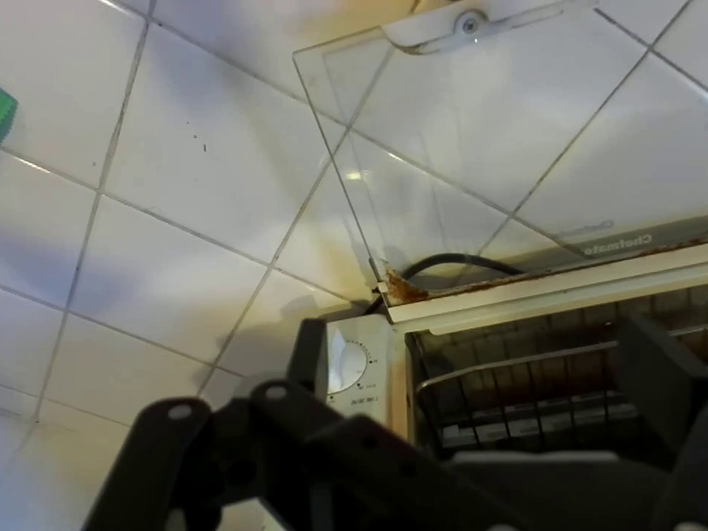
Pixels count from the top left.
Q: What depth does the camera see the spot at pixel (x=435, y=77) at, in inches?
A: 11.0 in
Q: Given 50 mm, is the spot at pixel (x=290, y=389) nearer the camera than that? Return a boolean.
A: False
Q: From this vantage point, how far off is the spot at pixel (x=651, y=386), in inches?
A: 5.4 in
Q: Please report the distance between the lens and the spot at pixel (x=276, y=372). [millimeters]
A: 428 mm
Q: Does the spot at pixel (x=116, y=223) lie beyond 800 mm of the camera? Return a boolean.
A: False
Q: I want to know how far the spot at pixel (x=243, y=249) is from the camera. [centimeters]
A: 35.8 cm
